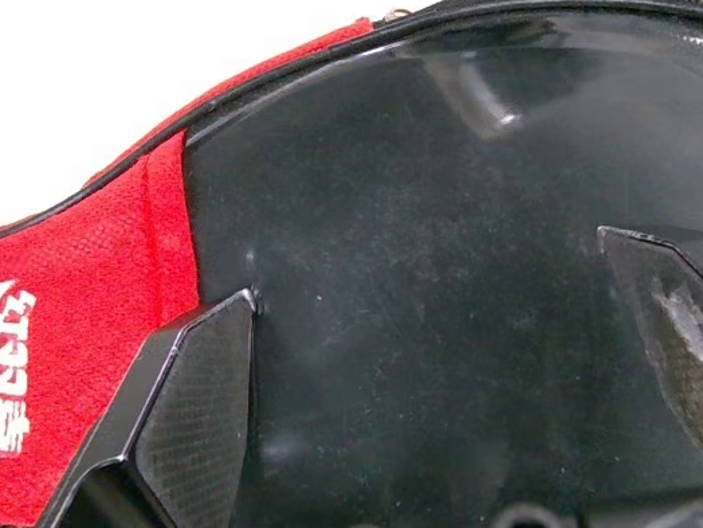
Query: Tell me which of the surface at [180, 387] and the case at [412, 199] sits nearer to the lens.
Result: The surface at [180, 387]
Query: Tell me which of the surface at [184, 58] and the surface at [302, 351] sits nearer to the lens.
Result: The surface at [302, 351]
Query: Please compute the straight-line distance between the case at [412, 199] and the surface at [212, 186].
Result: ~4.1 cm
